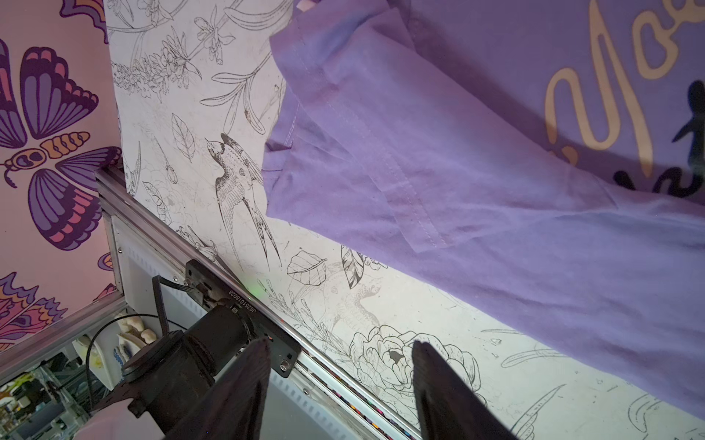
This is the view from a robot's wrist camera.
distance from camera to pixel [321, 394]? Answer: approximately 0.326m
distance from camera to pixel [223, 341]? Answer: approximately 0.313m
distance from camera to pixel [376, 381]? Answer: approximately 0.277m
distance from camera to pixel [306, 385]? Answer: approximately 0.332m
distance from camera to pixel [436, 346]? Answer: approximately 0.225m
distance from camera to pixel [72, 138]? Answer: approximately 0.345m
please estimate depth for pixel [331, 182] Answer: approximately 0.210m
